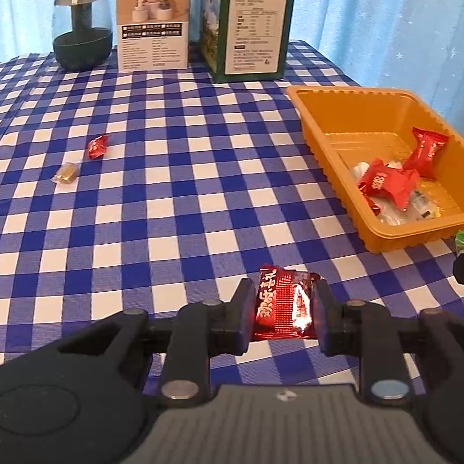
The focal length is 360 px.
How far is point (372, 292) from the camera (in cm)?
31.3
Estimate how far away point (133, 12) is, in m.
0.516
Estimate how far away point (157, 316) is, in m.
0.264
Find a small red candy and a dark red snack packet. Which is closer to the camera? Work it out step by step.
Small red candy: pixel (381, 181), depth ≈ 35.7 cm
Dark red snack packet: pixel (283, 302), depth ≈ 13.6 cm
Comparison: 13.6 < 35.7
Closer to the camera: dark red snack packet
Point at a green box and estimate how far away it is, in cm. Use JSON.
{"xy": [245, 5], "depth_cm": 50.0}
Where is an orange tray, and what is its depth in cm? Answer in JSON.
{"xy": [349, 124], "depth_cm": 50.6}
